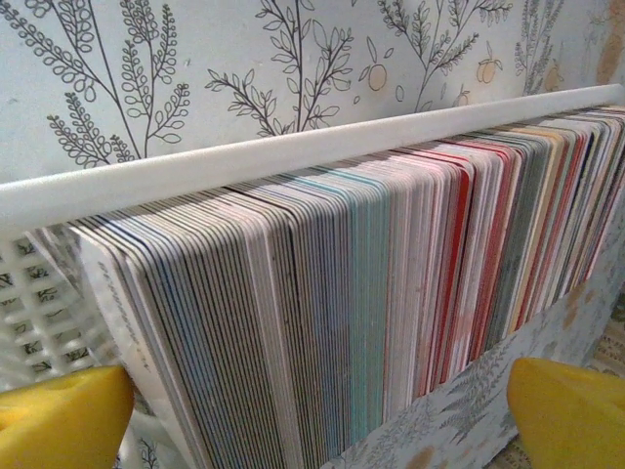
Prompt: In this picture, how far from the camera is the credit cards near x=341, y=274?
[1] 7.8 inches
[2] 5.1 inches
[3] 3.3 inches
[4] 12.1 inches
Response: 3

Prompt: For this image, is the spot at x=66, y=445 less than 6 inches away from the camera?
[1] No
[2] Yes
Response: 2

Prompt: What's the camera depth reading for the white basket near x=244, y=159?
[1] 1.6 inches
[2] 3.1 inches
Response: 2

